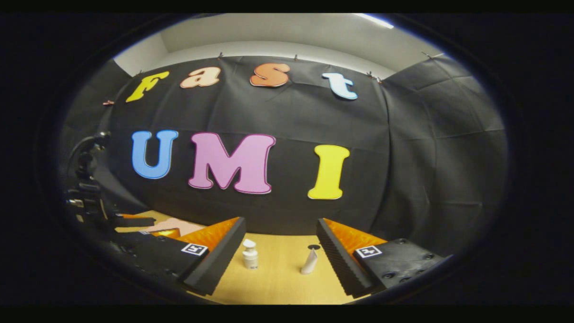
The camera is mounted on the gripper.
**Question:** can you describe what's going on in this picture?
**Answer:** a two-fingered gripper is reaching over a light wooden table with a couple of small whitish containers on it. behind the table hangs a black cloth with big colourful letters on it, seen through a round fisheye view.

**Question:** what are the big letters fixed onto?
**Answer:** a black cloth backdrop

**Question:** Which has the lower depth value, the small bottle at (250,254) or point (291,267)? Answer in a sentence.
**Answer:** Checking the small bottle at (250,254) against point (291,267), the one with less depth is the small bottle at (250,254).

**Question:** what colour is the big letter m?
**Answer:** pink

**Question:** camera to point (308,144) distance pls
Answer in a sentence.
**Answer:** The distance from the camera to point (308,144) is 64.9 centimetres.

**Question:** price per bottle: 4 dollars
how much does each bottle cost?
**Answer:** 4 dollars

